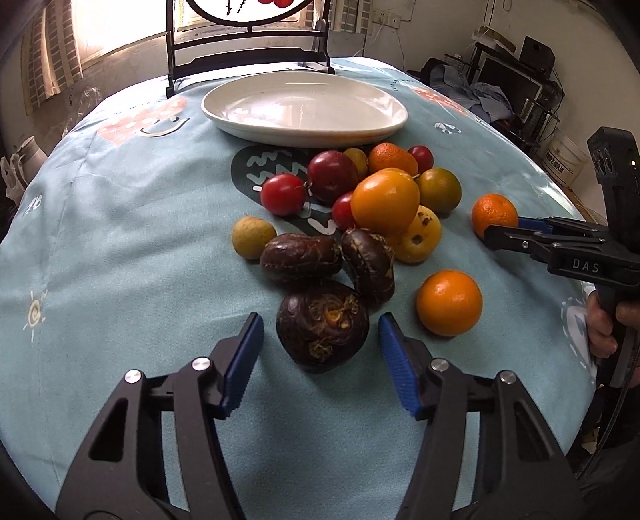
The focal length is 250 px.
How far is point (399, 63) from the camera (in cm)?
103.9
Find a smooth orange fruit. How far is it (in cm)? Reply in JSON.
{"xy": [449, 302], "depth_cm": 11.0}
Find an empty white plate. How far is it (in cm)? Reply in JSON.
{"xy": [303, 107], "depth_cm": 28.9}
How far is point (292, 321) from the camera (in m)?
0.10
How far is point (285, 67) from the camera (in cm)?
49.0
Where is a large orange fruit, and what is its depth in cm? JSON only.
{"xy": [385, 201], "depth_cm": 11.9}
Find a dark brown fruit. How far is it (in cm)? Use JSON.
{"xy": [321, 326], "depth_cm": 10.3}
